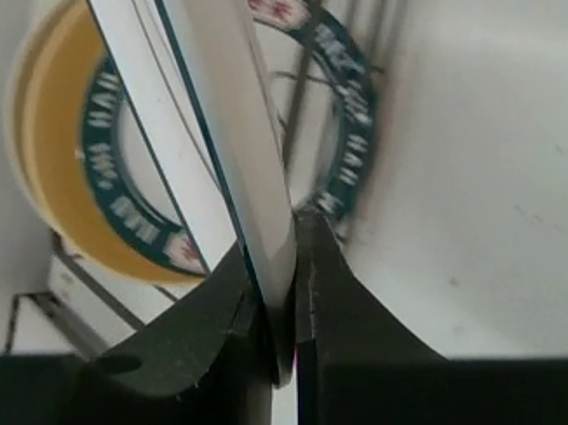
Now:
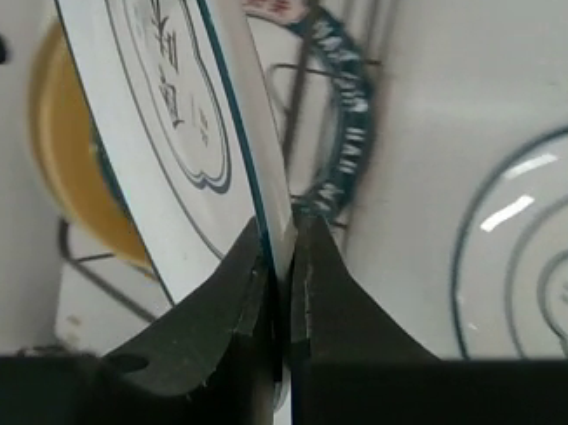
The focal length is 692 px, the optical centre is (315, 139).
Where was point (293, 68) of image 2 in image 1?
[292, 78]
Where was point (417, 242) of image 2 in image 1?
[416, 259]
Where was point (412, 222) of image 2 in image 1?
[412, 237]
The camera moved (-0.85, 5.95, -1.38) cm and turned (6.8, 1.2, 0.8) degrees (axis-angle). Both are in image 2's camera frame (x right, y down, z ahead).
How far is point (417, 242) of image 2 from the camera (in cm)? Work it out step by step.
Same point in image 1: (416, 259)
Lens distortion: small
Without the rotation = (416, 259) rotated by (-6.8, -1.2, -0.8) degrees = (406, 344)
Disparity in y = 344 - 242 = 102 px
Pixels from centre = 344 - 139 = 205 px
Depth = (focal length × move down - pixels from centre × move ahead) / disparity = (692 × 5.95 - 205 × (-1.38)) / 102 = (4117.4 - (-282.9)) / 102 = 4400.3 / 102 = 43.1 cm
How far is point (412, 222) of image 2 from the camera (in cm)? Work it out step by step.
Same point in image 1: (412, 237)
Lens distortion: small
Without the rotation = (412, 237) rotated by (-6.8, -1.2, -0.8) degrees = (401, 321)
Disparity in y = 321 - 222 = 99 px
Pixels from centre = 321 - 139 = 182 px
Depth = (focal length × move down - pixels from centre × move ahead) / disparity = (692 × 5.95 - 182 × (-1.38)) / 99 = (4117.4 - (-251.16)) / 99 = 4368.56 / 99 = 44.1 cm
